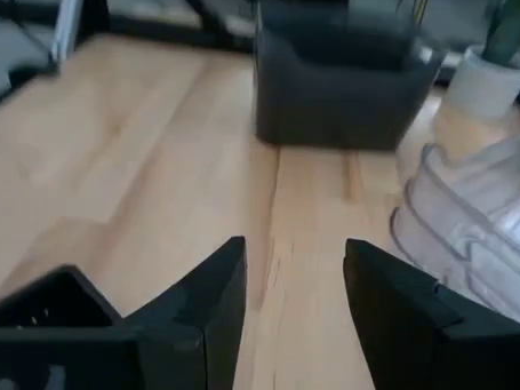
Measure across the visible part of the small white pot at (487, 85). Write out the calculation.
Actual span ≈ 9.4 cm
Edges: (457, 68), (516, 96)
Apparent span = √((516 - 457)² + (96 - 68)²) = 65 px
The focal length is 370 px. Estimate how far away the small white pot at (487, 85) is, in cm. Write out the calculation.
Depth = focal length · actual span / apparent span = 370 · 9.4 / 65 = 53.5 cm
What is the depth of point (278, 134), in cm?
41.8
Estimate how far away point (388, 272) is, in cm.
8.0
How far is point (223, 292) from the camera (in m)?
0.07
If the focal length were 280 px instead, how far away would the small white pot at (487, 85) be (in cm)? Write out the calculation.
Depth = focal length · actual span / apparent span = 280 · 9.4 / 65 = 40.5 cm
